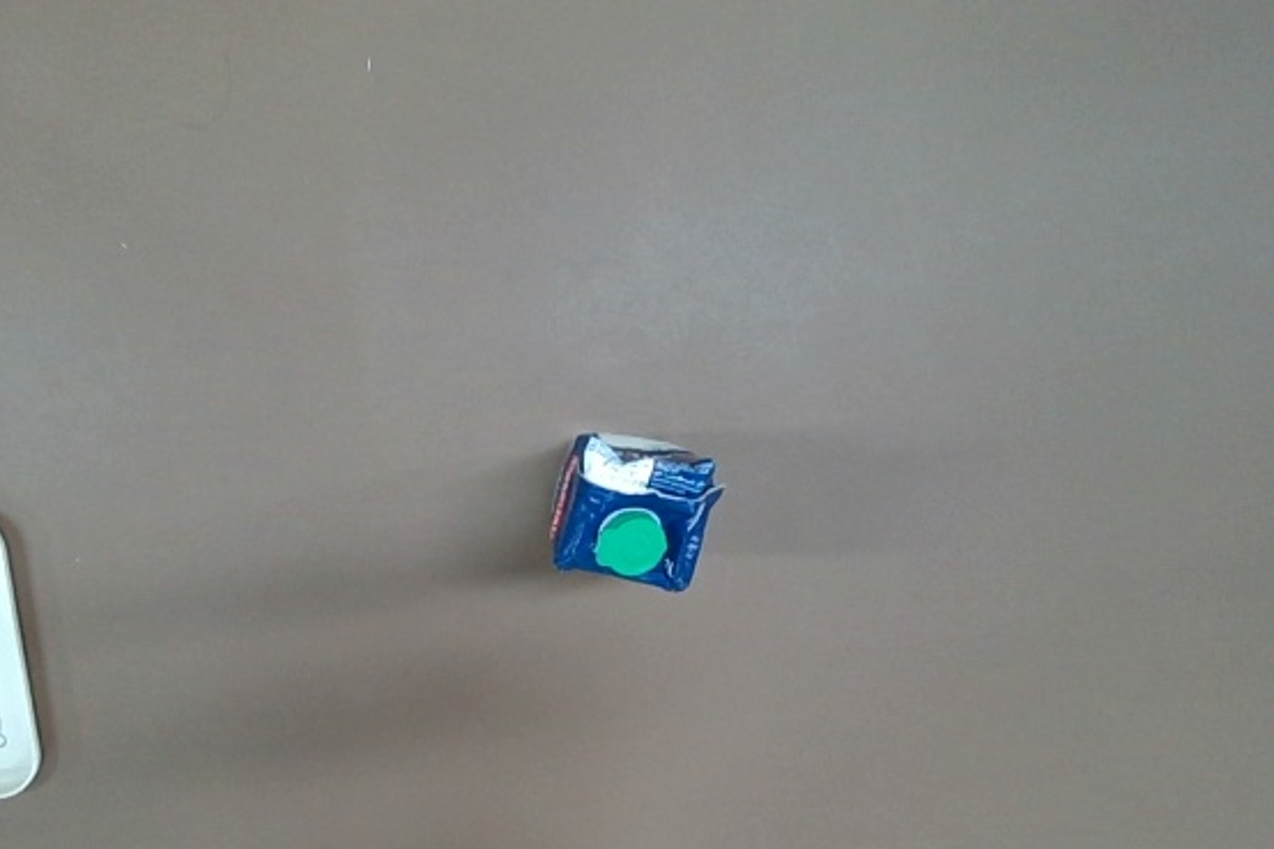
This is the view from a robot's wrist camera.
The real width of the green cap is roughly 3 cm.
